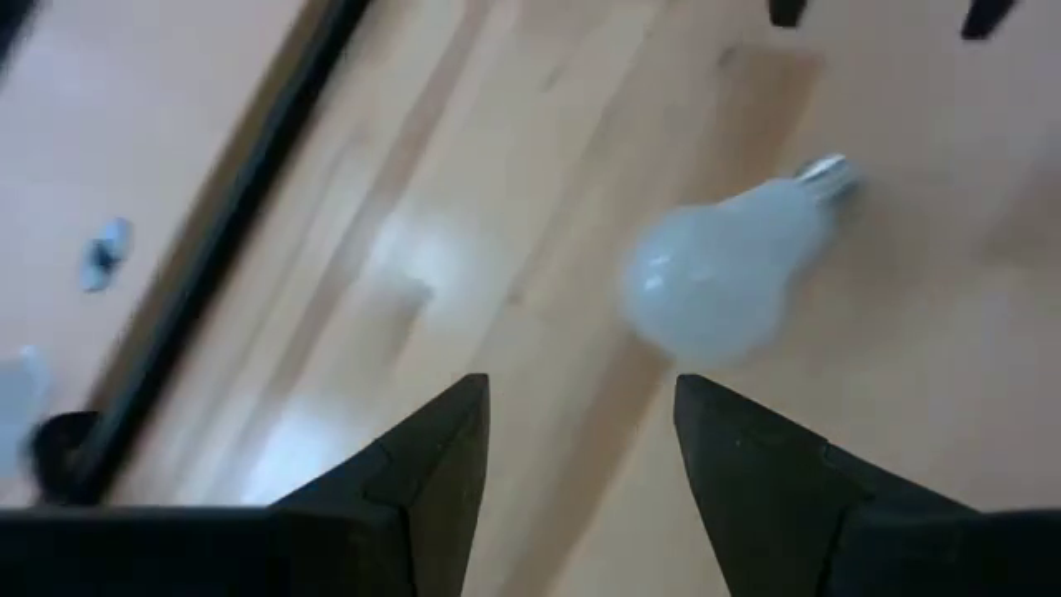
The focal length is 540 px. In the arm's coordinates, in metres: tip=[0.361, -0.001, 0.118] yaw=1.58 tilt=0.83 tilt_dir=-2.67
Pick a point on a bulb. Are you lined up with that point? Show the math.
Bulb: at (720, 256)
Spot straight below the gripper: (698, 452)
Gap right in the image ~ 0.023 m
Gap up in the image ~ 0.058 m
Image right, in the arm's axes = (cos(yaw), sin(yaw)) = (cos(1.58), sin(1.58)) = (-0.009, 1.000)
Image up, in the arm's axes = (-sin(yaw), cos(yaw)) = (-1.000, -0.009)
Move = gap right * image right + gap up * image up = 0.023 * (-0.009, 1.000) + 0.058 * (-1.000, -0.009) = (-0.058, 0.022) m
Target = tip + move = (0.361, -0.001) + (-0.058, 0.022) = (0.303, 0.021) m
Length of the move = sqrt((-0.058)**2 + 0.022**2) = 0.062 m
Lined up (within 0.02 m)? 0.062 >= 0.02, so no
